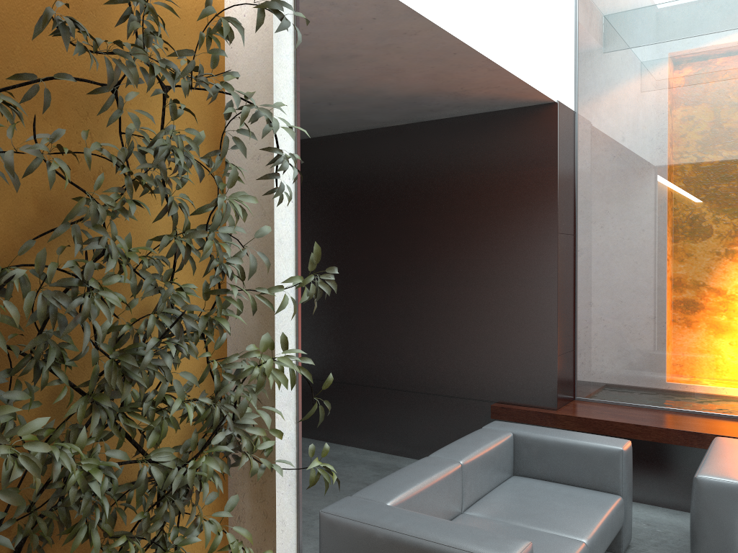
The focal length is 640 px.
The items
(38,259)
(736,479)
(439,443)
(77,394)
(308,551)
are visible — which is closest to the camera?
(38,259)

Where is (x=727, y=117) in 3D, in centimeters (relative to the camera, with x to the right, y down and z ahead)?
(264, -118, 471)

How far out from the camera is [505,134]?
5.18m

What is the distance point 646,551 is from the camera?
3880 millimetres

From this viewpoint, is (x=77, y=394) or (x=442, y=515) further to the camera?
(x=442, y=515)

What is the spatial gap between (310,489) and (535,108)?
3.47 meters

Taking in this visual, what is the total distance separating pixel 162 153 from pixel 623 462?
3.20m

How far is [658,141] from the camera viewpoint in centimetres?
498

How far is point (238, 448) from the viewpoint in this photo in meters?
2.03

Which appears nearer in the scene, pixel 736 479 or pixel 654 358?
pixel 736 479

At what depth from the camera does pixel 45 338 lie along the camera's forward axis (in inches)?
68.0

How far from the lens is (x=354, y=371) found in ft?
19.9

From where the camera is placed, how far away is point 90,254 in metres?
2.00

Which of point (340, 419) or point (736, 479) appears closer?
point (736, 479)

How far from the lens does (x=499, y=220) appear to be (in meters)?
5.22

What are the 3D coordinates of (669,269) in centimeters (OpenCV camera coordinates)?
(233, -5, 495)

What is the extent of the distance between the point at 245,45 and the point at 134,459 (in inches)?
60.3

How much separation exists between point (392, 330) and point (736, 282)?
2770 mm

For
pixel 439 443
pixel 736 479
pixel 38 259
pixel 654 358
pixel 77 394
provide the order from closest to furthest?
pixel 38 259 → pixel 77 394 → pixel 736 479 → pixel 654 358 → pixel 439 443

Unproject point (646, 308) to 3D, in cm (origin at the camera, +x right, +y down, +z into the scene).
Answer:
(219, 25, 505)

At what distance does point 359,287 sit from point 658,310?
257 cm

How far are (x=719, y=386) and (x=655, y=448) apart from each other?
72 centimetres

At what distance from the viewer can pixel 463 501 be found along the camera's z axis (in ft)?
11.6
